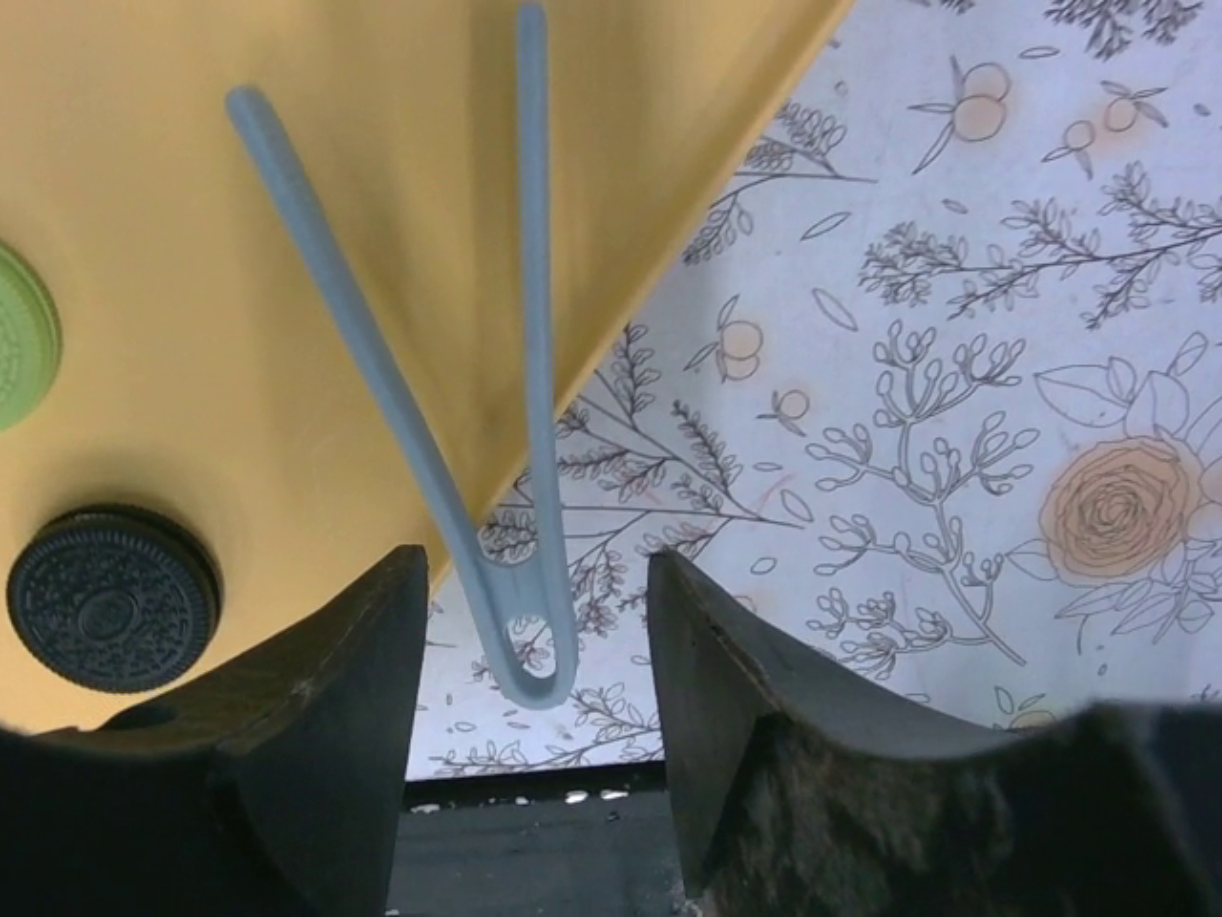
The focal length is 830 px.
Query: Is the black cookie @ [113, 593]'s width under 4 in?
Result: yes
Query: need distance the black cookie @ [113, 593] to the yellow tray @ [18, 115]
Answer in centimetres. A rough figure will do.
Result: 10
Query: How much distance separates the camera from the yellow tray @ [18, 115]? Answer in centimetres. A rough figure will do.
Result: 16
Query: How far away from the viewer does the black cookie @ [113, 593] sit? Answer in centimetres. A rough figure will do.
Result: 19
